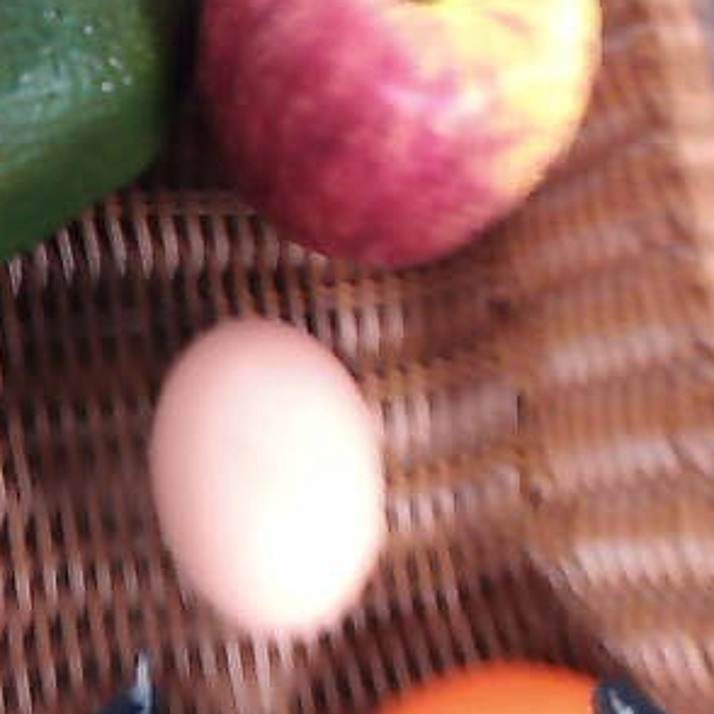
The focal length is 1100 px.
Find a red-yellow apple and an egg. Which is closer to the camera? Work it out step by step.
Red-yellow apple: pixel (399, 59), depth ≈ 17.5 cm
Egg: pixel (265, 443), depth ≈ 19.7 cm
Comparison: 17.5 < 19.7
Closer to the camera: red-yellow apple
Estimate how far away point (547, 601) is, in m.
0.243
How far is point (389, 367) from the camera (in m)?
0.243
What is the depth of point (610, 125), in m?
0.219
